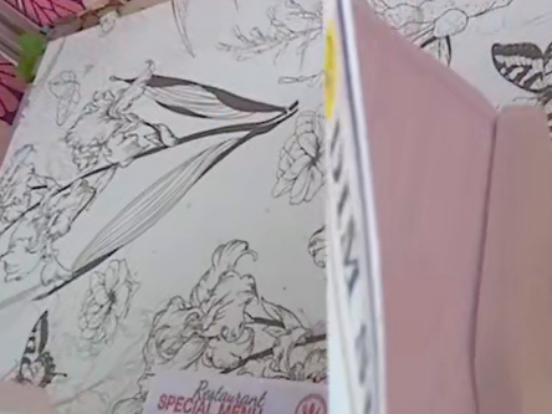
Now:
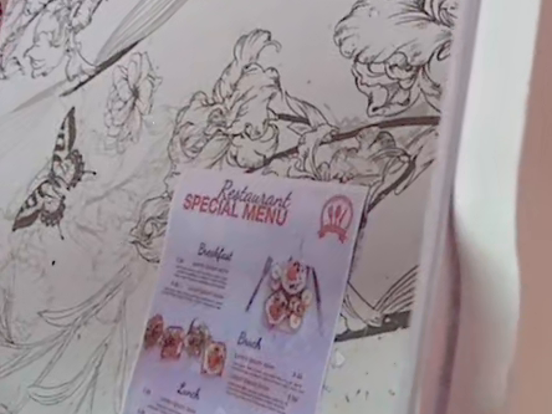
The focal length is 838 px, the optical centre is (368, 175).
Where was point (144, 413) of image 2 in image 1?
out of view
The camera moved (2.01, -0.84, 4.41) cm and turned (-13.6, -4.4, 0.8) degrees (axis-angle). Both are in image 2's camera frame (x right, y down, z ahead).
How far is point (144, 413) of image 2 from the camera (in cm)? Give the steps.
Match in image 1: out of view, so can't triangulate
Estimated depth ≈ 45.4 cm
